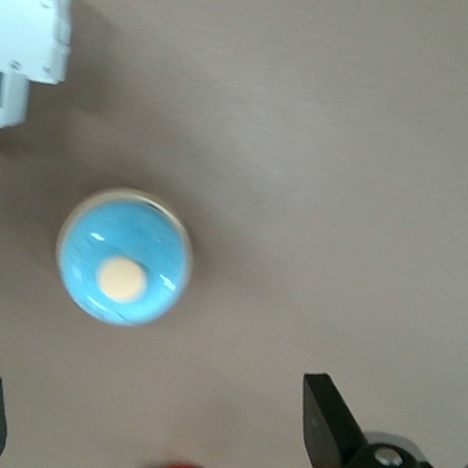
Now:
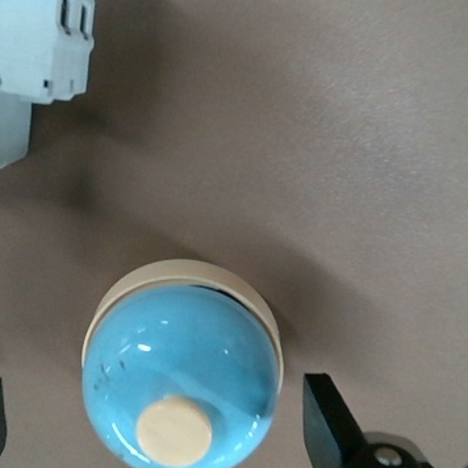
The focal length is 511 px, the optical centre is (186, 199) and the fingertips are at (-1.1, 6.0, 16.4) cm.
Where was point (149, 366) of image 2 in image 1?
[105, 242]
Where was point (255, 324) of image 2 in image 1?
[172, 225]
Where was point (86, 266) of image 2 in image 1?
[60, 194]
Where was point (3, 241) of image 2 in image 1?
[4, 178]
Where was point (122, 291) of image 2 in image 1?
[85, 206]
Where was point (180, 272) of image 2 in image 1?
[124, 193]
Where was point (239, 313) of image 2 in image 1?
[163, 218]
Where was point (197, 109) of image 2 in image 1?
[134, 92]
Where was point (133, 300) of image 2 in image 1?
[93, 208]
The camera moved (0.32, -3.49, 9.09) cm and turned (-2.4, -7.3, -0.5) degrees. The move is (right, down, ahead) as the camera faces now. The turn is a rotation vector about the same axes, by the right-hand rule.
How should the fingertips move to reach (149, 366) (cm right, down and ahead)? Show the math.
In image 1: (105, 242)
Lens distortion: small
Without the rotation = (105, 242) rotated by (2.4, 7.3, 0.5) degrees = (171, 220)
Disparity in y = 220 - 366 = -146 px
Pixels from centre = 220 - 199 = 21 px
Depth = (focal length × move down - pixels from centre × move ahead) / disparity = (511 × (-3.49) - 21 × 9.09) / (-146) = (-1783.39 - 190.89) / (-146) = -1974.28 / (-146) = 13.5 cm
Right of the camera = (x - centre x) × depth / focal length = (149 - 186) × 13.5 / 511 = -1.0 cm
Down from the camera = (y - centre y) × depth / focal length = (366 - 199) × 13.5 / 511 = 4.4 cm
From the fingertips = (right, down, depth) - fingertips = (-1.0, 4.4, 13.5) - (-1.1, 6.0, 16.4) = (0.1, -1.6, -2.9) cm
Between the fingers? no
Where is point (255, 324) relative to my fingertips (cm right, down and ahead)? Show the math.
In image 1: (172, 225)
Lens distortion: small
Without the rotation = (172, 225) rotated by (2.4, 7.3, 0.5) degrees = (237, 204)
Disparity in y = 204 - 324 = -120 px
Pixels from centre = 204 - 199 = 5 px
Depth = (focal length × move down - pixels from centre × move ahead) / disparity = (511 × (-3.49) - 5 × 9.09) / (-120) = (-1783.39 - 45.45) / (-120) = -1828.84 / (-120) = 15.2 cm
Right of the camera = (x - centre x) × depth / focal length = (255 - 186) × 15.2 / 511 = 2.1 cm
Down from the camera = (y - centre y) × depth / focal length = (324 - 199) × 15.2 / 511 = 3.7 cm
From the fingertips = (right, down, depth) - fingertips = (2.1, 3.7, 15.2) - (-1.1, 6.0, 16.4) = (3.2, -2.3, -1.2) cm
Between the fingers? no
